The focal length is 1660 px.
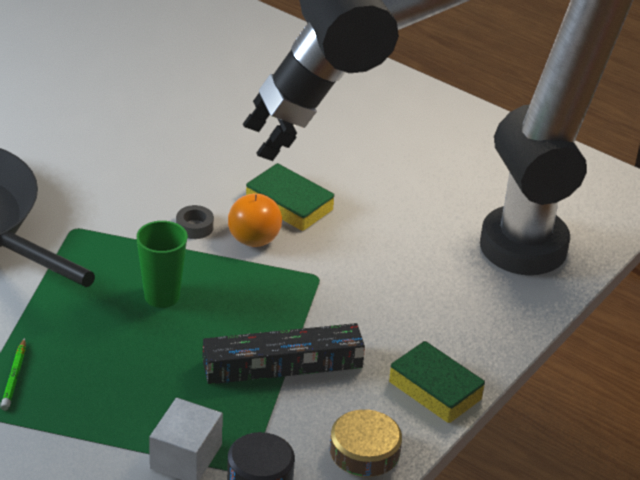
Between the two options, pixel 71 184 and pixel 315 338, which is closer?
pixel 315 338

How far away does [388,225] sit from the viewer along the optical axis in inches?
91.73

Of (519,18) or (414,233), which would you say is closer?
(414,233)

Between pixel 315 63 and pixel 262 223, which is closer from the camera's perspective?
pixel 315 63

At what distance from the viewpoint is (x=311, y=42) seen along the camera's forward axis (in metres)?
1.962

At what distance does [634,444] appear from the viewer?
119.62 inches

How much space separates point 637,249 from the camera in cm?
232.1

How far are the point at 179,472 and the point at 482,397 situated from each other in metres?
0.398

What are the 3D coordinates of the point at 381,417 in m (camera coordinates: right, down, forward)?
(0.074, 0.213, 1.986)

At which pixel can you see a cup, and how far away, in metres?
(161, 261), 2.105 metres

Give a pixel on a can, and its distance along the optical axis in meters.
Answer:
(365, 443), 1.951 meters

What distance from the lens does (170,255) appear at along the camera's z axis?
2.101 metres

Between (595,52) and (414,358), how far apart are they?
1.461 ft

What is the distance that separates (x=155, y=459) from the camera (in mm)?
1931

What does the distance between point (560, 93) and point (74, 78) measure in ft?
2.714

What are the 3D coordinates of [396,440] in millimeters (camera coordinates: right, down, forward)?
(90, 237, 1958)

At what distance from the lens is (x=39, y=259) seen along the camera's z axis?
7.046 feet

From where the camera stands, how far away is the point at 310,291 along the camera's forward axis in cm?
220.9

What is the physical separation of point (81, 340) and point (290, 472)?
417 mm
